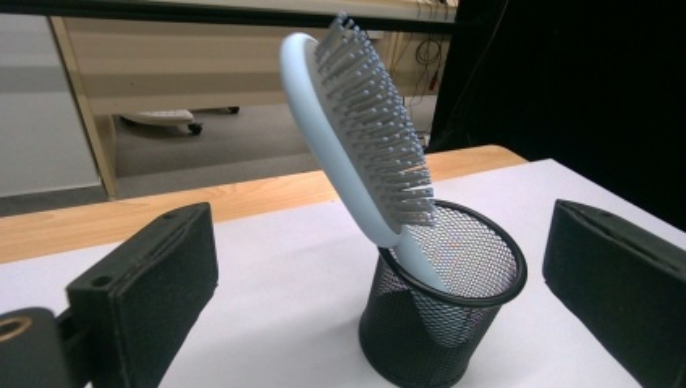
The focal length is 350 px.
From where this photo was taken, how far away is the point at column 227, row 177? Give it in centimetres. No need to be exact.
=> ~152 cm
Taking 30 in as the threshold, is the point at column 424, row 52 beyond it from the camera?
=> yep
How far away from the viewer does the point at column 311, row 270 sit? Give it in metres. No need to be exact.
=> ~0.31 m
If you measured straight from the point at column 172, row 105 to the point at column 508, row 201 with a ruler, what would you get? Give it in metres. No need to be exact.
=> ~1.21 m
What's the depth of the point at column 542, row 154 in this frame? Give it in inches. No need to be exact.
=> ~54 in
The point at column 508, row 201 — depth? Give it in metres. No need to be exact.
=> ~0.45 m
